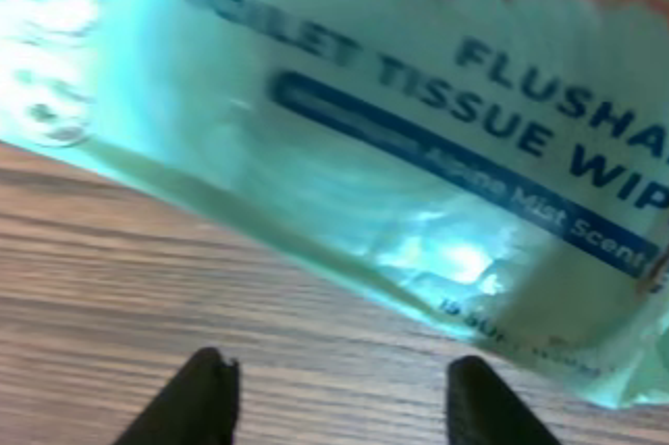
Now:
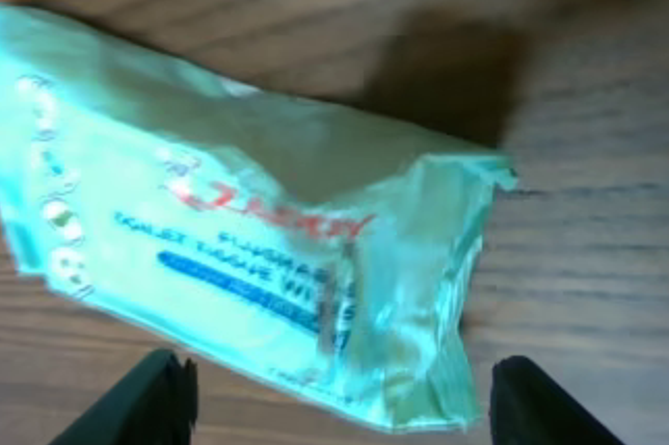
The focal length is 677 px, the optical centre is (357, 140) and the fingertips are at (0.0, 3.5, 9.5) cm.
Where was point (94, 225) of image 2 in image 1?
[130, 2]
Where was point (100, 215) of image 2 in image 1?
out of view
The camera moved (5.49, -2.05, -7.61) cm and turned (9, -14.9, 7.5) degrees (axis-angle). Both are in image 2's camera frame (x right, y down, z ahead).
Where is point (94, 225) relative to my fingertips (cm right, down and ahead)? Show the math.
Match in image 1: (130, 2)
Lens distortion: small
Without the rotation = (130, 2) rotated by (-9, 14.9, -7.5) degrees = (308, 132)
Parallax in x = 308 - 94 = 214 px
Pixels from centre = 308 - 357 = -49 px
Depth = (focal length * move right - pixels from centre * move ahead) / parallax = (677 * 5.49 - (-49) * (-7.61)) / 214 = (3716.73 - 372.89) / 214 = 3343.84 / 214 = 15.6 cm
Right of the camera = (x - centre x) * depth / focal length = (94 - 357) * 15.6 / 677 = -6.1 cm
Down from the camera = (y - centre y) * depth / focal length = (225 - 140) * 15.6 / 677 = 2.0 cm
Offset = (right, down, depth) - fingertips = (-6.1, 2.0, 15.6) - (0.0, 3.5, 9.5) = (-6.1, -1.5, 6.1) cm
Is that point where the fingertips would close? no
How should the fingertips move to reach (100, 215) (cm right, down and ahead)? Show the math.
Match in image 1: out of view, so can't triangulate
Depth by eye ~ 14.4 cm
Right of the camera = (x - centre x) * depth / focal length = (100 - 357) * 14.4 / 677 = -5.5 cm
Down from the camera = (y - centre y) * depth / focal length = (215 - 140) * 14.4 / 677 = 1.6 cm
Offset = (right, down, depth) - fingertips = (-5.5, 1.6, 14.4) - (0.0, 3.5, 9.5) = (-5.5, -1.9, 4.9) cm
Is that point where the fingertips would close? no
